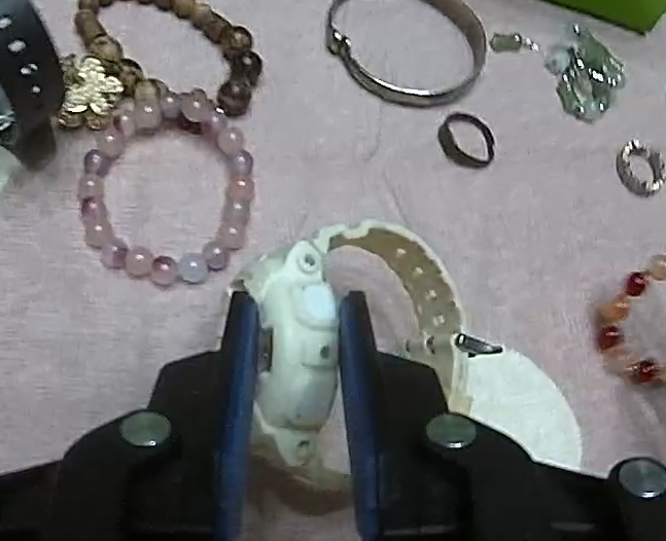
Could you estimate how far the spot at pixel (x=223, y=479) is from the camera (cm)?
7.8
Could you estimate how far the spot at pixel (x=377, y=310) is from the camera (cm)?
18.4
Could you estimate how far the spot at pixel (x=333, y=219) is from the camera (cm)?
19.3
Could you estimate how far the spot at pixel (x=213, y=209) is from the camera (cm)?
18.6
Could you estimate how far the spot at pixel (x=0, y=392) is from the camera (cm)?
15.2
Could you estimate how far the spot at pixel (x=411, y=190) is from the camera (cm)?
20.2
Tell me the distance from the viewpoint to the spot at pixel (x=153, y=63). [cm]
19.9
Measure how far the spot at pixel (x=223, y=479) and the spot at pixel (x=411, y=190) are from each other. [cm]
14.0
